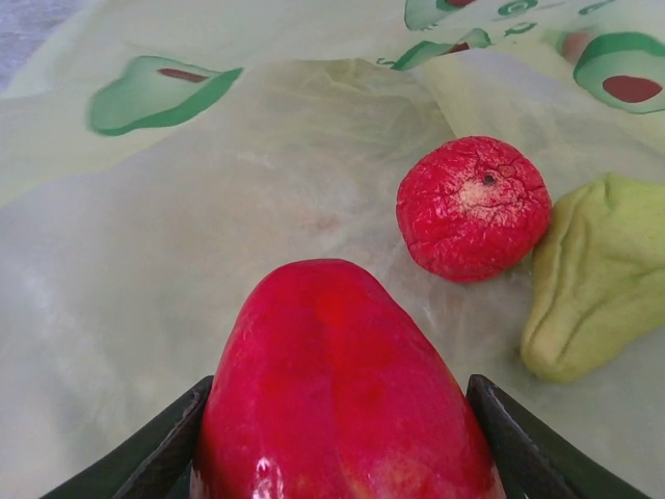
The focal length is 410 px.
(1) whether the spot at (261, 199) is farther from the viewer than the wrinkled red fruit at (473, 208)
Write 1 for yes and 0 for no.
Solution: 1
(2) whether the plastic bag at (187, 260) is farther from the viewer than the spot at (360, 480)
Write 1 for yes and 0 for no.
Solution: 1
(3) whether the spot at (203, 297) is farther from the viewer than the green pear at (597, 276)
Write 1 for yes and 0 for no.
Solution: 1
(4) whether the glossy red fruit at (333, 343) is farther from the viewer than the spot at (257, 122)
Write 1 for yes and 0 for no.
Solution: 0
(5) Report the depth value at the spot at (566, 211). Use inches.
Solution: 6.9 in
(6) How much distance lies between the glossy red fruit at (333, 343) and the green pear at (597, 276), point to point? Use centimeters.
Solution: 13.6 cm
